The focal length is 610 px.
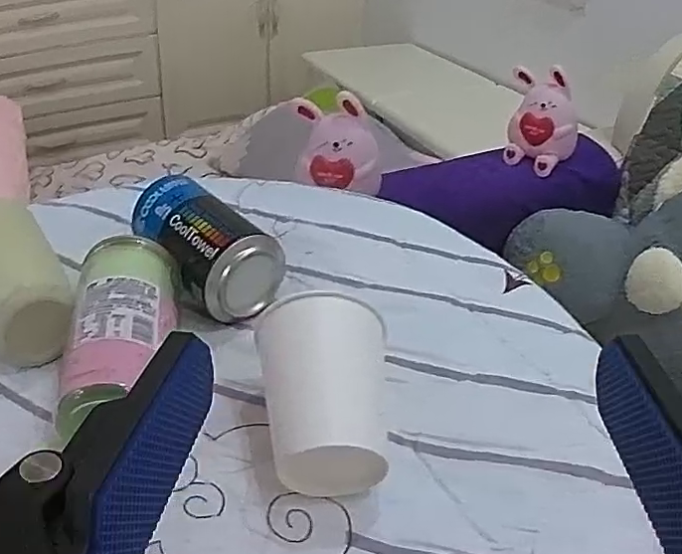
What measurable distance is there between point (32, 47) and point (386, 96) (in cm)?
116.6

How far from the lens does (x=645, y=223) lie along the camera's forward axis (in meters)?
0.799

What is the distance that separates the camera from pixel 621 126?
3.188 ft

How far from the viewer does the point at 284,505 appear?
0.950 feet

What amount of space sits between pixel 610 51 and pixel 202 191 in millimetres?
1112

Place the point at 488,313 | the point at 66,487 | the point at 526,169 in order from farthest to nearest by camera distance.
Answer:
the point at 526,169
the point at 488,313
the point at 66,487

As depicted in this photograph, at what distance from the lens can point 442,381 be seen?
1.182 ft

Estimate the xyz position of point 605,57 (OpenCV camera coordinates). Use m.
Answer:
(0.589, -0.479, 1.214)

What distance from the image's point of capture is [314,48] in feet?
6.968

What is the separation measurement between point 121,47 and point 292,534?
1907 millimetres

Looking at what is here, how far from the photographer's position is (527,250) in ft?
2.804

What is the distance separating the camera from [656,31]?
1063 mm

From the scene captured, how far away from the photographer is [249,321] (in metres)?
0.408

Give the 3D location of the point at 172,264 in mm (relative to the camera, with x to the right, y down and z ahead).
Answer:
(-109, -6, 387)

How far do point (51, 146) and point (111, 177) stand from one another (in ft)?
1.925

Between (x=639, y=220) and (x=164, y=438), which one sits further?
(x=639, y=220)

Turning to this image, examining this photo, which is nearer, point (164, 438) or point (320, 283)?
point (164, 438)

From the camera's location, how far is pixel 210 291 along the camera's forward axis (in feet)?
1.245

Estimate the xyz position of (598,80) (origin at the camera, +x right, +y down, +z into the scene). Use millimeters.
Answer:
(582, -436, 1251)

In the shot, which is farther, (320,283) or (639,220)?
(639,220)

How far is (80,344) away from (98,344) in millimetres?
13

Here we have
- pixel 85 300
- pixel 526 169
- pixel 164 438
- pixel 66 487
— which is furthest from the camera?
pixel 526 169

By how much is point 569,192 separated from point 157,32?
151.2 cm
